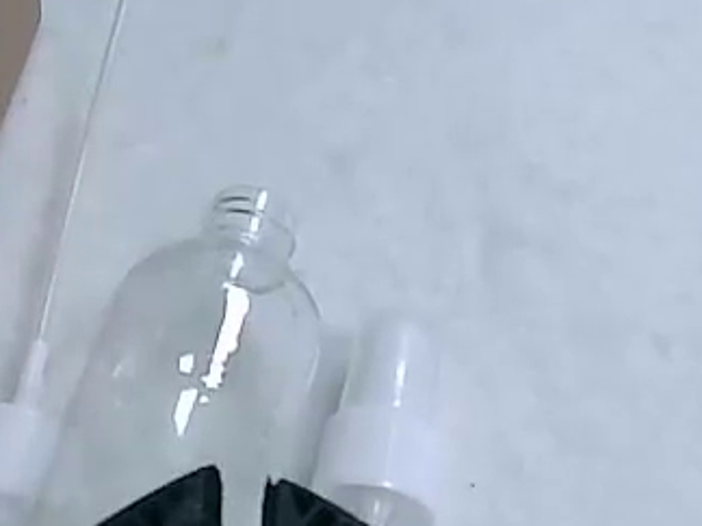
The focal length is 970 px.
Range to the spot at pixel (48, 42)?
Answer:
27.5 centimetres
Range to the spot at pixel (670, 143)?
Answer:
27.0 centimetres
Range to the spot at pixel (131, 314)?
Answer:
22.0 centimetres
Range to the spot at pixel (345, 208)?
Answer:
24.7 centimetres
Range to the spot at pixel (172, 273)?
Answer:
22.7 centimetres
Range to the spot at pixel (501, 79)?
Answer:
28.0 centimetres
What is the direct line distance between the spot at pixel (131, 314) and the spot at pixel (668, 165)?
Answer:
14.4 centimetres
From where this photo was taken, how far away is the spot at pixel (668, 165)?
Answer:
26.4 centimetres
